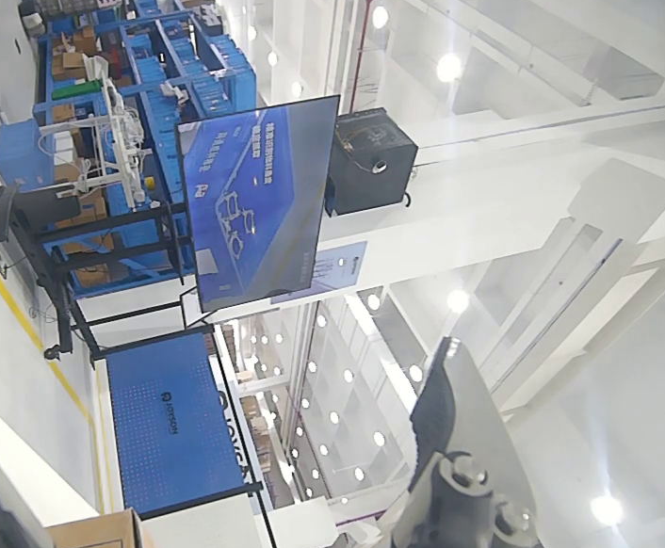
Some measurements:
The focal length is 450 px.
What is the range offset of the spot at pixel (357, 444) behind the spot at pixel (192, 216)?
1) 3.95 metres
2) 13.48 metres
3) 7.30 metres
1
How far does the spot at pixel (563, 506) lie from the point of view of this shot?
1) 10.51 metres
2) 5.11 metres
2
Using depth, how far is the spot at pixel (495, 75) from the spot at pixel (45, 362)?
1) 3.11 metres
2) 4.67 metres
2
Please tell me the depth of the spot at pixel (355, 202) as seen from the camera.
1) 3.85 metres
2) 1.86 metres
1
